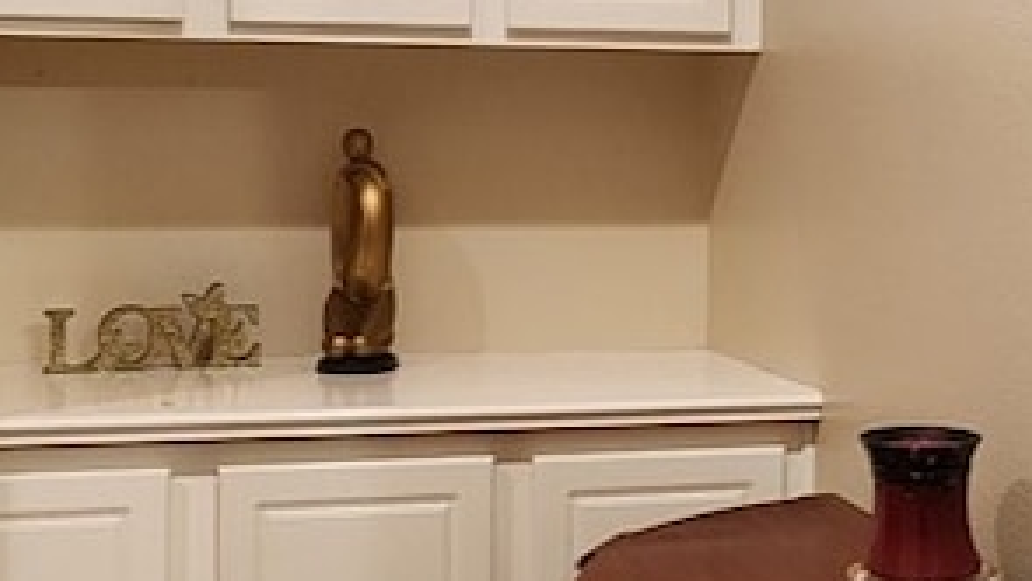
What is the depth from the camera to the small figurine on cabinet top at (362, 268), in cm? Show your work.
Edge pixels: (357, 129), (356, 378)
Physical size across the view ≈ 38.0 cm
Apparent size = √((357 - 356)² + (378 - 129)²) = 249 px
Focal length ≈ 1590 px
Distance from the camera = focal length × physical size / apparent size = 1590 × 38.0 / 249 = 242.7 cm
